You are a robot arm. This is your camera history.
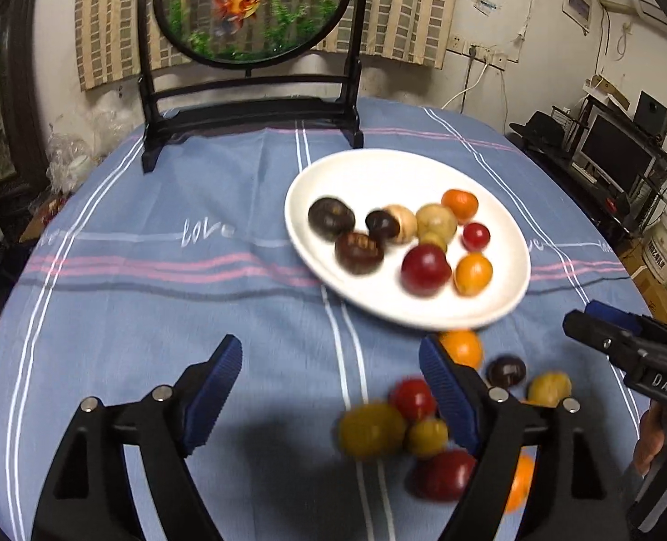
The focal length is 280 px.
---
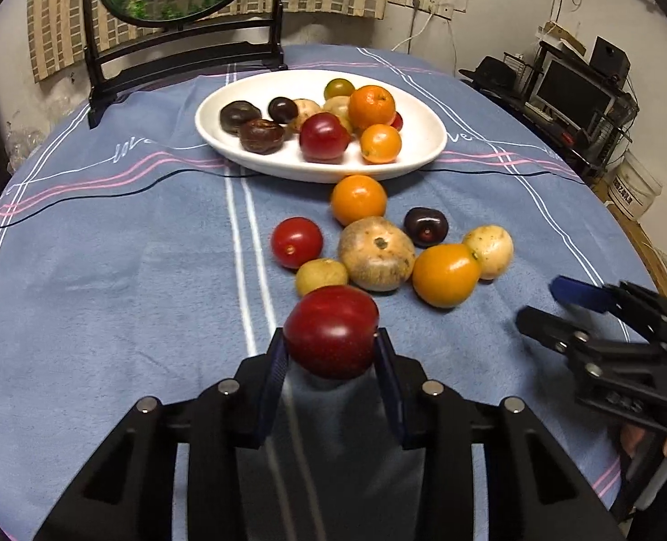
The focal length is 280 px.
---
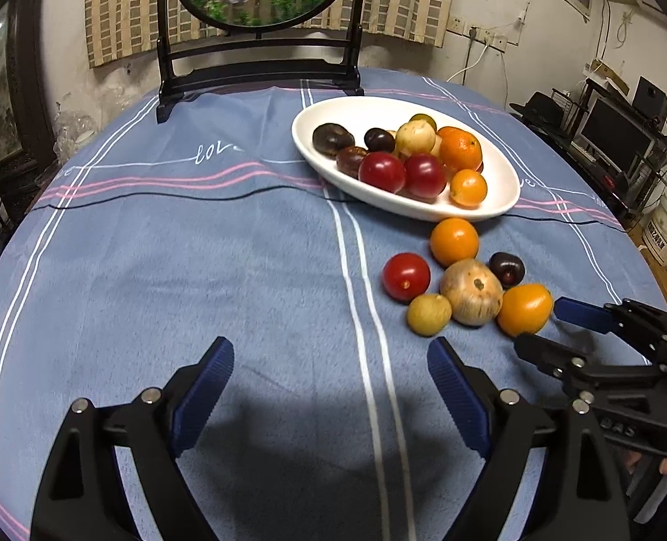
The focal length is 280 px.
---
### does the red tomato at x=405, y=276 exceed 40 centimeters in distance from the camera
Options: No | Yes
No

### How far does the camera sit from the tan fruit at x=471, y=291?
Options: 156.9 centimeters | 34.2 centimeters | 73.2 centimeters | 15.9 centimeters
15.9 centimeters

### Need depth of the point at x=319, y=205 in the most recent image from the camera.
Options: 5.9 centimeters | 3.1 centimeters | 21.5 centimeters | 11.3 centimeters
21.5 centimeters

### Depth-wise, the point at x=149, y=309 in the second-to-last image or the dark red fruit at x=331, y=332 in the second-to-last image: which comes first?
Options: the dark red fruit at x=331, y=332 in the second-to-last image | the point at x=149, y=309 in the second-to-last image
the dark red fruit at x=331, y=332 in the second-to-last image

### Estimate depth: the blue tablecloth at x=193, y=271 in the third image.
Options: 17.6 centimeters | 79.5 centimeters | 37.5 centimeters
17.6 centimeters

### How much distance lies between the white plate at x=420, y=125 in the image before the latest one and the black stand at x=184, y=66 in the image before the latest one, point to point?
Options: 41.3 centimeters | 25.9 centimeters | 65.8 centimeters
41.3 centimeters

